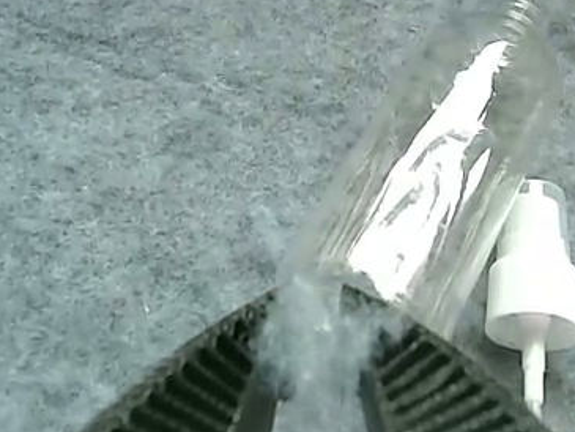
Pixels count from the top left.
The z-distance from the camera to the spot at pixel (40,335) is 18.4 centimetres.
The z-distance from the camera to the spot at pixel (192,383) is 10.5 centimetres.
The z-distance from the camera to the spot at pixel (207,401) is 10.2 centimetres.
The z-distance from the camera to the spot at pixel (180,383) is 10.3 centimetres.
The z-distance from the camera to the spot at pixel (304,423) is 17.3 centimetres.
The z-distance from the camera to the spot at pixel (397,27) is 22.7 centimetres.
